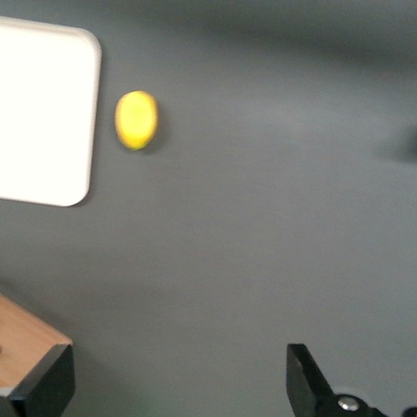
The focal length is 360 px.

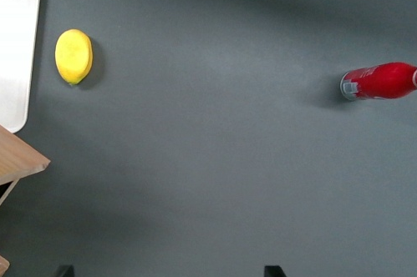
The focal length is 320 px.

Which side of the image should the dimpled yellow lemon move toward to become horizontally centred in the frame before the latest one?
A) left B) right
B) right

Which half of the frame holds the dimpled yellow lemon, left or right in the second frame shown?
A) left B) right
A) left

